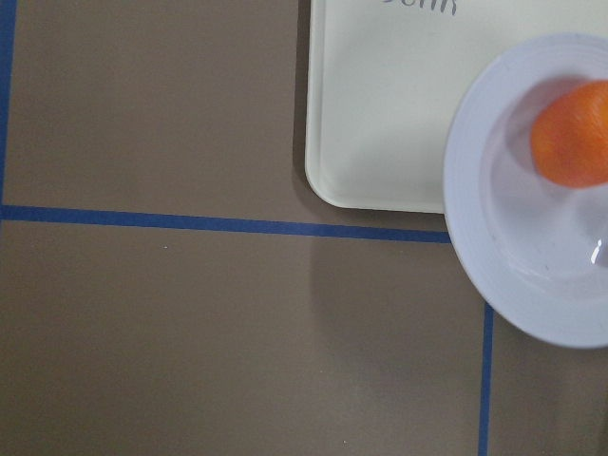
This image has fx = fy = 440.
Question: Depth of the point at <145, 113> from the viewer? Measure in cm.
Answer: ~32.7cm

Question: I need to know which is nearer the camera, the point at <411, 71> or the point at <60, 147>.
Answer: the point at <60, 147>

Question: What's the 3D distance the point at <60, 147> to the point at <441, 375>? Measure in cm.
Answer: ~35.6cm

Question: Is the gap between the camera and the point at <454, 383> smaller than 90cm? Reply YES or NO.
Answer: YES

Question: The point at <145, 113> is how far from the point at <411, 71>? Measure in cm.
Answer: ~22.7cm

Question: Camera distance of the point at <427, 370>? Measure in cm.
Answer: ~38.7cm

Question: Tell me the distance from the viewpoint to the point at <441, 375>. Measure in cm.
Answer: ~39.0cm

